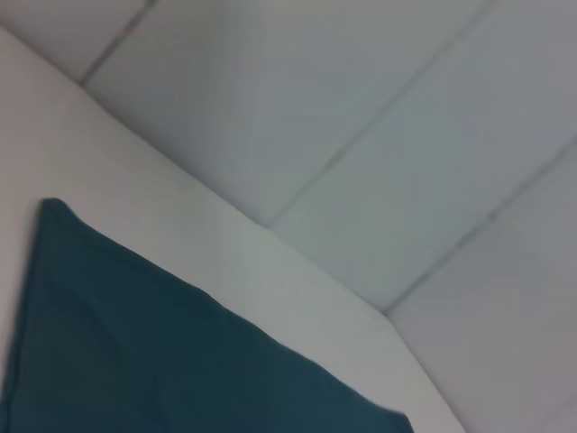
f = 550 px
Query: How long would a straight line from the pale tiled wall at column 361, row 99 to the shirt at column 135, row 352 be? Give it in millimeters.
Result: I get 661 mm.
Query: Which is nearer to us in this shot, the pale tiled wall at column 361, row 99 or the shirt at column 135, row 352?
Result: Pretty sure it's the shirt.
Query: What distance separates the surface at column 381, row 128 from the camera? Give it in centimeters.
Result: Around 97.8 cm.
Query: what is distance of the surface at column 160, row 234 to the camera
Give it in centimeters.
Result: The camera is 61.0 cm from the surface at column 160, row 234.
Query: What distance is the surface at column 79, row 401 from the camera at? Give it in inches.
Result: 12.7 in or so.
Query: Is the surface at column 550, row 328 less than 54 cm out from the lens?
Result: no
